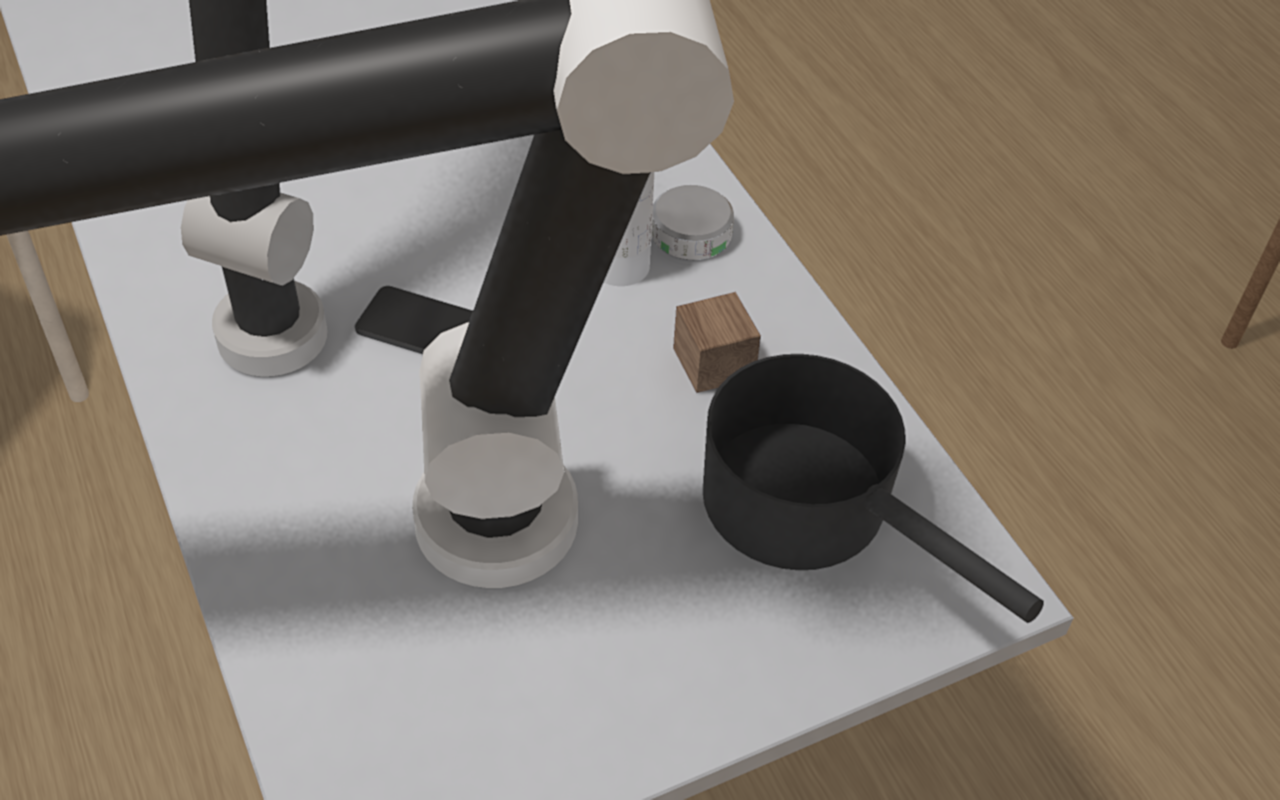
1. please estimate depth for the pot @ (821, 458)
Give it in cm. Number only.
137
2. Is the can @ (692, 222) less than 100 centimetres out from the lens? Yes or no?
no
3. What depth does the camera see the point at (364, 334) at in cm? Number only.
145
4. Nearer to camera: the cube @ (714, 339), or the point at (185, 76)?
point at (185, 76)
